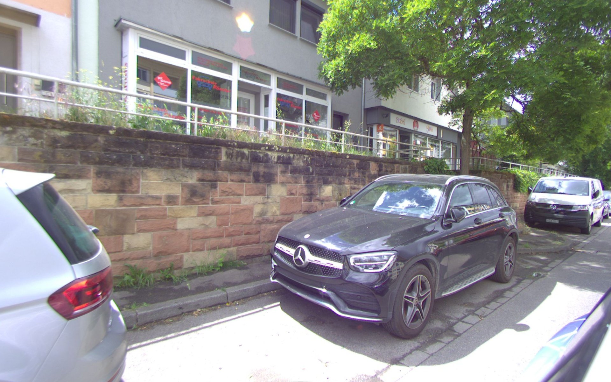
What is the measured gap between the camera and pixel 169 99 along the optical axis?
4207 millimetres

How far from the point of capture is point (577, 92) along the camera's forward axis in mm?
6860

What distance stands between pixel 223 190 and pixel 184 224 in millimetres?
717

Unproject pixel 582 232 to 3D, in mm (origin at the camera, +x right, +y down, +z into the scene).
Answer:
(9520, 1459, 10714)

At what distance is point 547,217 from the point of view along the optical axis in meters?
10.7

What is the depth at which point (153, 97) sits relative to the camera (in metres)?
4.08

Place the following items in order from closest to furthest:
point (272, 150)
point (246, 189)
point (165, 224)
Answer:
point (165, 224), point (246, 189), point (272, 150)

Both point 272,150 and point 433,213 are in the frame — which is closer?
point 433,213

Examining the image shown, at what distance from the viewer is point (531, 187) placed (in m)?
12.3

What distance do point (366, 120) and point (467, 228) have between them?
34.3ft

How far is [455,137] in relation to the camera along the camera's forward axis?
62.4ft

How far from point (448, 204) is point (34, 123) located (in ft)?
15.2

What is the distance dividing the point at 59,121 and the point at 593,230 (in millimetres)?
14641

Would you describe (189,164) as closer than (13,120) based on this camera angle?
No

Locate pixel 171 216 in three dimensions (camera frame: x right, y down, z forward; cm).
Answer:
(-171, 37, 417)

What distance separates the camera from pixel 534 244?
7.31 m

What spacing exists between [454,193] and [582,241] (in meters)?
7.70

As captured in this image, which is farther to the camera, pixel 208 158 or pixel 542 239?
pixel 542 239

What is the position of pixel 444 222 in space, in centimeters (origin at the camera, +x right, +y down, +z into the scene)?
(166, 40, 367)

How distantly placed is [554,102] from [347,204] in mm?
6052

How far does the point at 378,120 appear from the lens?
13.4 m

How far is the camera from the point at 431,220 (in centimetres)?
356

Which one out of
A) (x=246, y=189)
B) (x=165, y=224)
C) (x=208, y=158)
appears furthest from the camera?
(x=246, y=189)
